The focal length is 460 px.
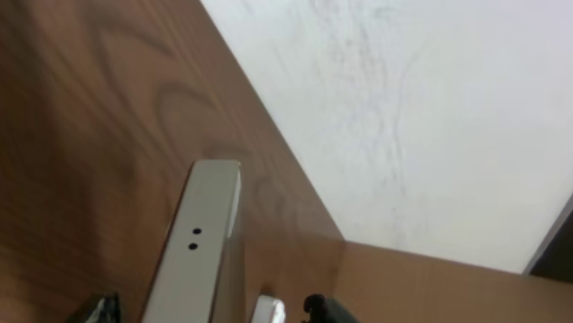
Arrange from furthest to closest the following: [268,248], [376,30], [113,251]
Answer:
[268,248] > [376,30] > [113,251]

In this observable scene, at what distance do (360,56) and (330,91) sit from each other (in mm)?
81

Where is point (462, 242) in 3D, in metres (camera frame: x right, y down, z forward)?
(0.322, 0.150, 0.900)

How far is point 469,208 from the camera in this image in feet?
2.43

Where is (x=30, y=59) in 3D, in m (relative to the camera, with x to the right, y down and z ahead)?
(-0.154, -0.062, 0.260)

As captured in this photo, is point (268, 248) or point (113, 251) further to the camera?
point (268, 248)

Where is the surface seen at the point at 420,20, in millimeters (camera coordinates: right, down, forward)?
(107, -115, 390)

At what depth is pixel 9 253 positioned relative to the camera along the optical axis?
0.26m

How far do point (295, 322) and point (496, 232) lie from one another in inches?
14.60

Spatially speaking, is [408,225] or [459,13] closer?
[459,13]

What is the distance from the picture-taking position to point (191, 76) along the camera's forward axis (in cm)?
42.7

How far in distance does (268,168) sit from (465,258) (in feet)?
1.80

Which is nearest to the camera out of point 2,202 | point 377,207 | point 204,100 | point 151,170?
point 2,202

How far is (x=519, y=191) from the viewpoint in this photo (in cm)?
63.8

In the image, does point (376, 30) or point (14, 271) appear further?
point (376, 30)

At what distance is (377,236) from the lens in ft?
3.33

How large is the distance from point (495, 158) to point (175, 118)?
1.249 feet

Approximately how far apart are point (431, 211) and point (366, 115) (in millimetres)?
303

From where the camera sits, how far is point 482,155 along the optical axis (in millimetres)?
578

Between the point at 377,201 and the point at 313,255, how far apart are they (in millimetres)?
165

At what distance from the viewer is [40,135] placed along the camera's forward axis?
0.903 ft

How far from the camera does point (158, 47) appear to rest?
0.38 m

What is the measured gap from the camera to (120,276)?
14.41 inches
